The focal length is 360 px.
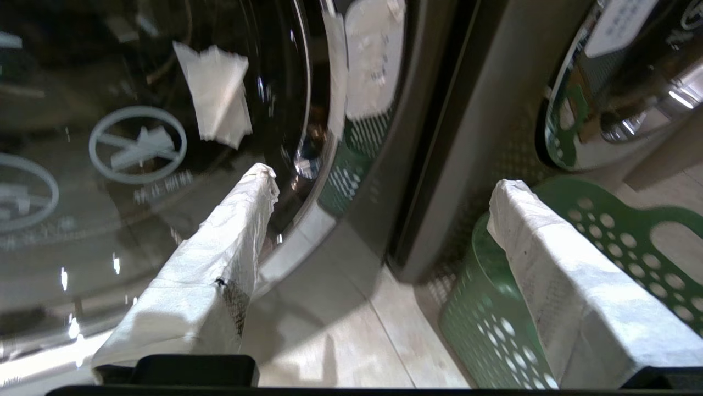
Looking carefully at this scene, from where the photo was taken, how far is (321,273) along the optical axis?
517 millimetres

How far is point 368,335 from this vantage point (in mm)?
721

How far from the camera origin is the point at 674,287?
1.641 ft

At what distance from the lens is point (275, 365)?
0.674m

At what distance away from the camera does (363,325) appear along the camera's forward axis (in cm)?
73.3
